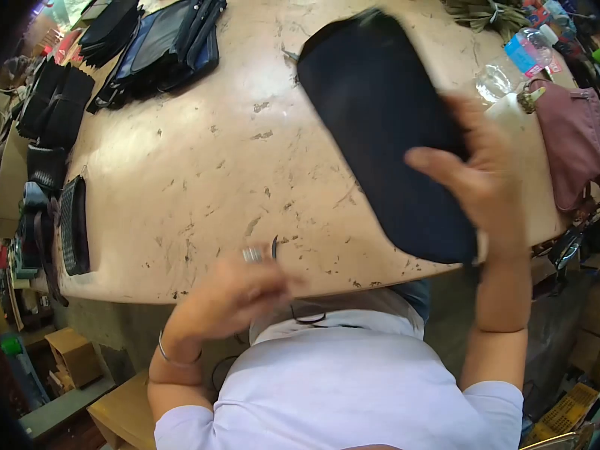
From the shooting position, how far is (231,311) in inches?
6.62

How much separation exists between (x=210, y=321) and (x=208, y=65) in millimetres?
359

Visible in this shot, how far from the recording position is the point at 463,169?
0.360 feet

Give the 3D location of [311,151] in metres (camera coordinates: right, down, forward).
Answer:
(0.013, -0.092, 0.277)

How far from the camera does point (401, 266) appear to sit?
10.29 inches

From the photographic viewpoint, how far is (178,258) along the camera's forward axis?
0.949 feet

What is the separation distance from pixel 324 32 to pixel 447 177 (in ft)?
0.40

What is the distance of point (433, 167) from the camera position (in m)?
0.12

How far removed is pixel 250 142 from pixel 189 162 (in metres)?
0.10

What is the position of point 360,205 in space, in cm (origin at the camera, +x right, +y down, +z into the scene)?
(7.3, -2.3, 27.2)

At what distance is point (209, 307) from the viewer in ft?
0.54

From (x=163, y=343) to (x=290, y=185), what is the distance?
0.24 m

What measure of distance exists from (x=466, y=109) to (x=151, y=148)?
1.315ft

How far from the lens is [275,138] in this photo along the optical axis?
0.925 feet

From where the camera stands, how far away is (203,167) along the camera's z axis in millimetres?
292

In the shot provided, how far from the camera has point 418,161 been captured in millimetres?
121

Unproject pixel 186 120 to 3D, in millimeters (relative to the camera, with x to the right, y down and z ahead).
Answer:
(-176, -160, 296)
